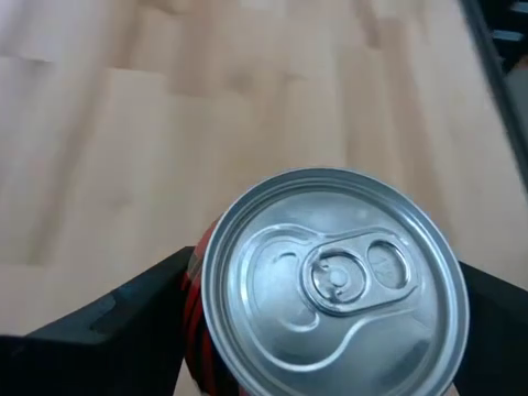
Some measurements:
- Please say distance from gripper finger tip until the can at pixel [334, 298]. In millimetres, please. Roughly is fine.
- 33 millimeters
